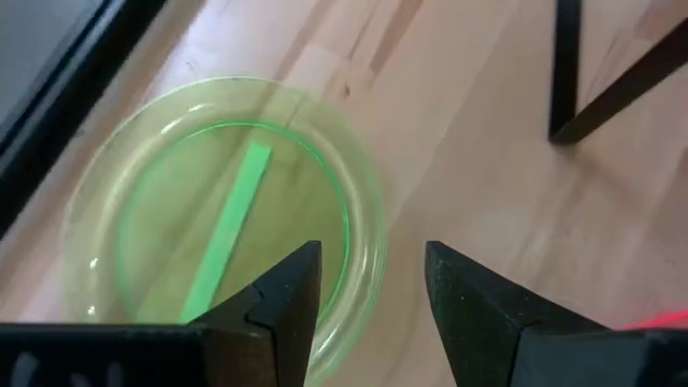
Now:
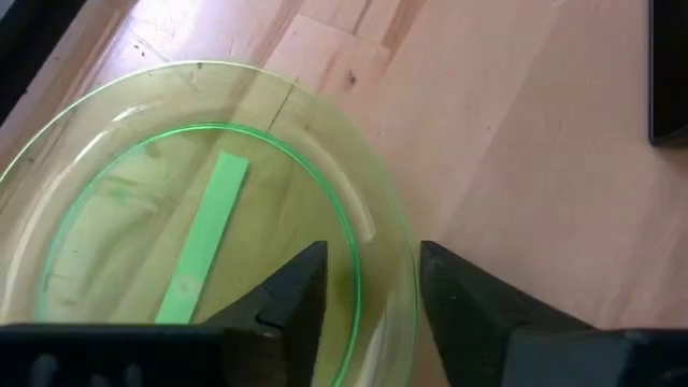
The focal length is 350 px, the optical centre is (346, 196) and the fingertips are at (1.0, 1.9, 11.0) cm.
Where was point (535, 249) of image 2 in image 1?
[464, 215]
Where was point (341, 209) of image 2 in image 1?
[337, 184]
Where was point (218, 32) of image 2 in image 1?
[249, 55]
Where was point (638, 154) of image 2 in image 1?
[539, 150]
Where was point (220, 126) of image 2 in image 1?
[251, 123]
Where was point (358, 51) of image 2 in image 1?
[352, 71]
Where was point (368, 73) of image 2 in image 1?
[359, 88]
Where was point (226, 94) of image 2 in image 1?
[254, 100]
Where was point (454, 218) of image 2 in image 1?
[414, 193]
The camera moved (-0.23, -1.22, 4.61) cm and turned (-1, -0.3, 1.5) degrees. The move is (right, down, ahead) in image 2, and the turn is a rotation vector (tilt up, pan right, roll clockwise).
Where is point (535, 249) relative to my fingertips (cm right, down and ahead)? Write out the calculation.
In image 1: (464, 215)
Lens distortion: small
Corrected for the turn = (464, 215) rotated by (1, 0.3, -1.5) degrees = (466, 206)
Disparity in x = 466 − 535 = -69 px
Pixels from centre = 466 − 346 = 120 px
Depth = (focal length × move right − pixels from centre × move ahead) / disparity = (350 × (-0.23) − 120 × 4.61) / (-69) = (-80.5 − 553.2) / (-69) = -633.7 / (-69) = 9.2 cm
Right of the camera = (x − centre x) × depth / focal length = (535 − 346) × 9.2 / 350 = 5.0 cm
Down from the camera = (y − centre y) × depth / focal length = (249 − 196) × 9.2 / 350 = 1.4 cm
Offset = (right, down, depth) − fingertips = (5.0, 1.4, 9.2) − (1.0, 1.9, 11.0) = (4.0, -0.5, -1.8) cm
Between the fingers? maybe
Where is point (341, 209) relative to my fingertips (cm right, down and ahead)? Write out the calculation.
In image 1: (337, 184)
Lens distortion: small
Corrected for the turn = (337, 184) rotated by (1, 0.3, -1.5) degrees = (338, 178)
Disparity in y = 178 − 209 = -31 px
Pixels from centre = 178 − 196 = -18 px
Depth = (focal length × move down − pixels from centre × move ahead) / disparity = (350 × (-1.22) − (-18) × 4.61) / (-31) = (-427 − (-82.98)) / (-31) = -344.02 / (-31) = 11.1 cm
Right of the camera = (x − centre x) × depth / focal length = (341 − 346) × 11.1 / 350 = -0.2 cm
Down from the camera = (y − centre y) × depth / focal length = (209 − 196) × 11.1 / 350 = 0.4 cm
Offset = (right, down, depth) − fingertips = (-0.2, 0.4, 11.1) − (1.0, 1.9, 11.0) = (-1.2, -1.5, 0.1) cm
Between the fingers? maybe
